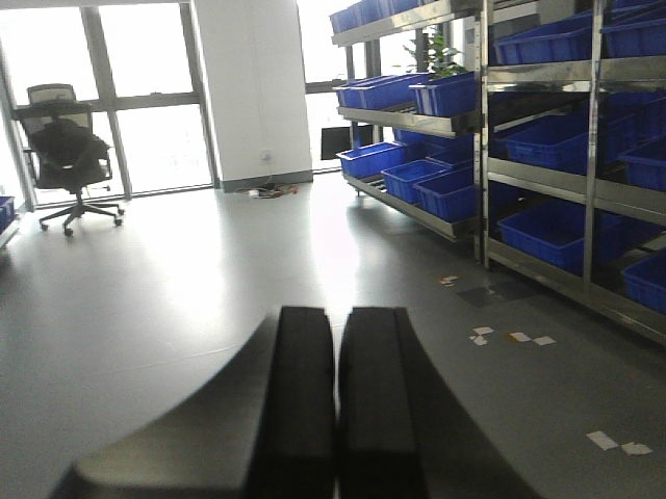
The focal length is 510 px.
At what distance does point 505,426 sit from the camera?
148.5 cm

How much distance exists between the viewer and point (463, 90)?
2571mm

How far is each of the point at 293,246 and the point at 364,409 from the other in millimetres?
3113

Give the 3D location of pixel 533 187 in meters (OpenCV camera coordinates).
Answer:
(0.876, -0.155, 2.145)

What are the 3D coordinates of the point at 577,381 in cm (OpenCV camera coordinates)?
(81.6, 50.1, 165.8)

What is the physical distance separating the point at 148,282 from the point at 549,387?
6.718 feet

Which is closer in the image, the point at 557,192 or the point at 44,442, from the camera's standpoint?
the point at 44,442

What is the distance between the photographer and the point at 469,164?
315.1 cm

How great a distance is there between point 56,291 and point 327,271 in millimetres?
1458

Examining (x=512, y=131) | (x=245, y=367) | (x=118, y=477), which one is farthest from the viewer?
(x=512, y=131)

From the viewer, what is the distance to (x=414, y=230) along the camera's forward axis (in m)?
3.285

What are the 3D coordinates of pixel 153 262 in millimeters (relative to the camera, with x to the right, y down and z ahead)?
(-1020, 227, 3113)

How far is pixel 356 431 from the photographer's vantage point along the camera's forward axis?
7.4 cm

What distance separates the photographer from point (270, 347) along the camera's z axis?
9.4 cm

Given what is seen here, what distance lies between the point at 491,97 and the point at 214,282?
1.656m

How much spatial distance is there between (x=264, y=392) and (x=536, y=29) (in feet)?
7.498

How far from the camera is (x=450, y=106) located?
2571mm

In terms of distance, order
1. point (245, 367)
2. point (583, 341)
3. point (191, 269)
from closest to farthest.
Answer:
point (245, 367)
point (583, 341)
point (191, 269)

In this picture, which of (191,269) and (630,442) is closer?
(630,442)

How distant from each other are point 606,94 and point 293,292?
1.541 m

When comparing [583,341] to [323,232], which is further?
[323,232]

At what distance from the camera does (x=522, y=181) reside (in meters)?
2.200

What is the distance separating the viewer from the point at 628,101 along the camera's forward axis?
7.047 feet
